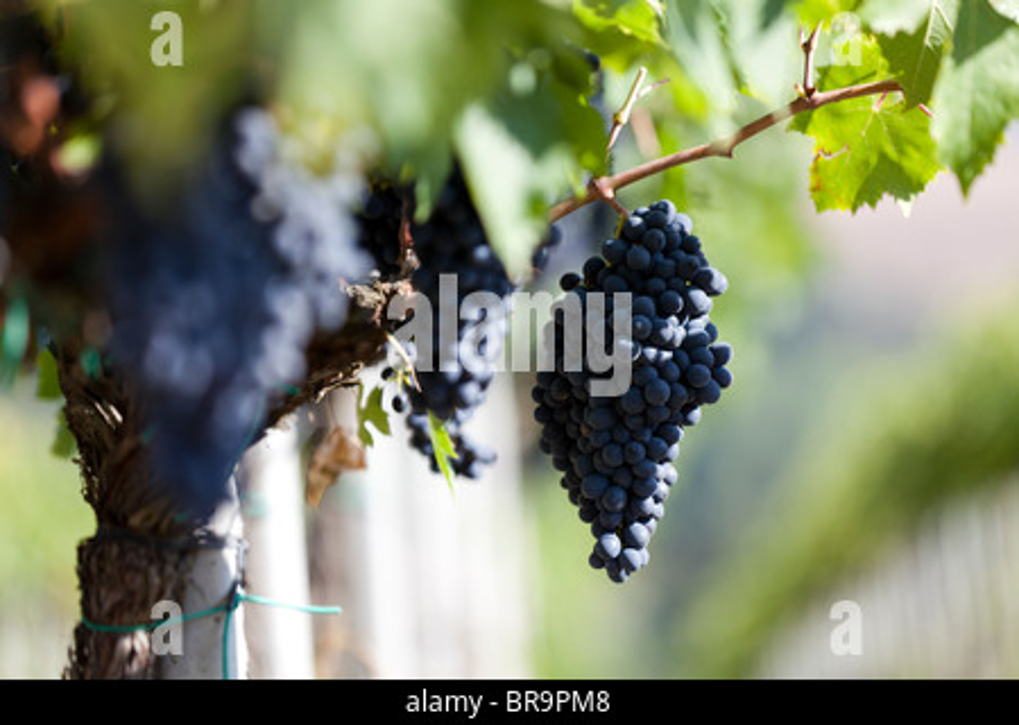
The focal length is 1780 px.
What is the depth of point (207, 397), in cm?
64.3
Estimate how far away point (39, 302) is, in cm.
65.7
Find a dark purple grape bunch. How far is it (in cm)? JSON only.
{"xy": [660, 384], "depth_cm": 82.2}
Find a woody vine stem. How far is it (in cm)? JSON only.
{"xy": [725, 143], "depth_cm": 79.0}
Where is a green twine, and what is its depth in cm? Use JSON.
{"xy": [209, 612], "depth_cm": 85.2}
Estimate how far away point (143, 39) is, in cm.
60.3
